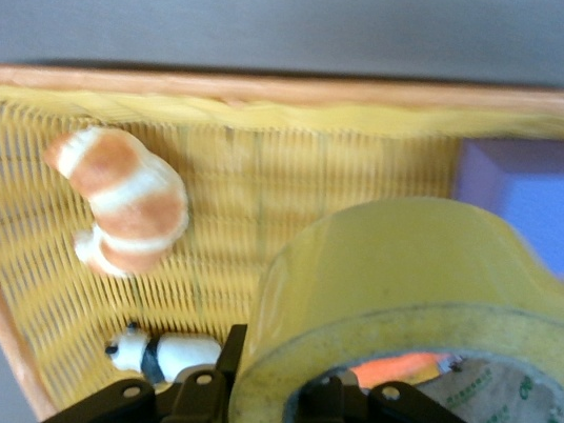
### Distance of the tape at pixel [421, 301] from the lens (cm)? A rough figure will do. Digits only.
9

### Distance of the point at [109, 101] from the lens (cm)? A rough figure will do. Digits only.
21

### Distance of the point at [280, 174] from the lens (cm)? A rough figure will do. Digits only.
27

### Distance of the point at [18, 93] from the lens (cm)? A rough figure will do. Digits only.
21

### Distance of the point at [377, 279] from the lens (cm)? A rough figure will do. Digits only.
10

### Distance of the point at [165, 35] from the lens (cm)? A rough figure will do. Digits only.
24

